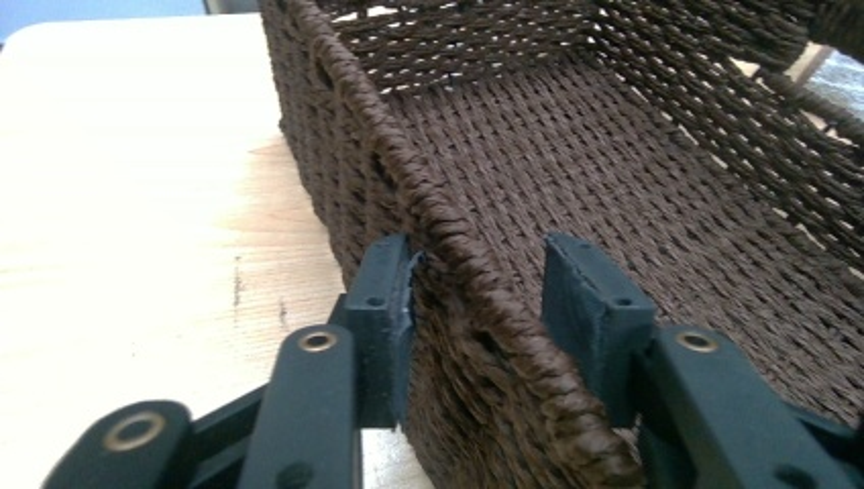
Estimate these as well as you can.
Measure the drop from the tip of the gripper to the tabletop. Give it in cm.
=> The drop is 9.8 cm.
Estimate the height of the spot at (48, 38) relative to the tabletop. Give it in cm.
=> Its height is 0.0 cm.
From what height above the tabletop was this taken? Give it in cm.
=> It's 19.1 cm up.
